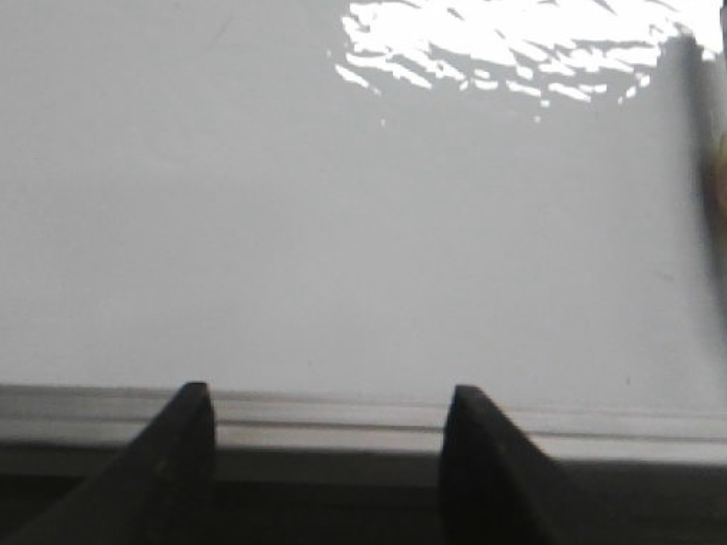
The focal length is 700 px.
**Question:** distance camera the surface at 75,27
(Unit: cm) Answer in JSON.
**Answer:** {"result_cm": 26}

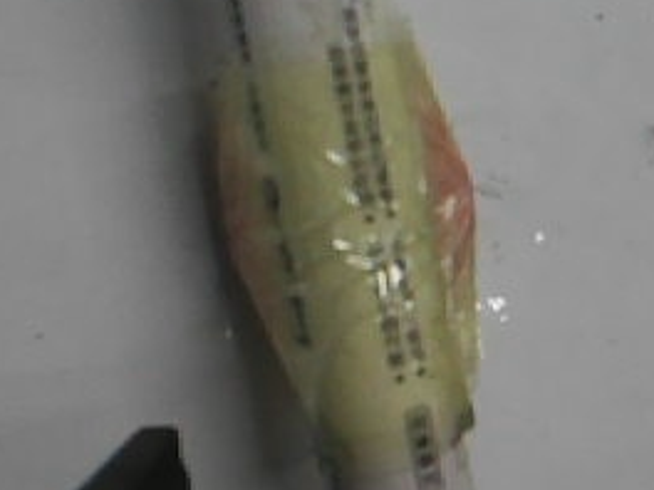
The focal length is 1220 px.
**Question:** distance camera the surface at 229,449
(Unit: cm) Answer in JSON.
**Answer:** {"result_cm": 16}

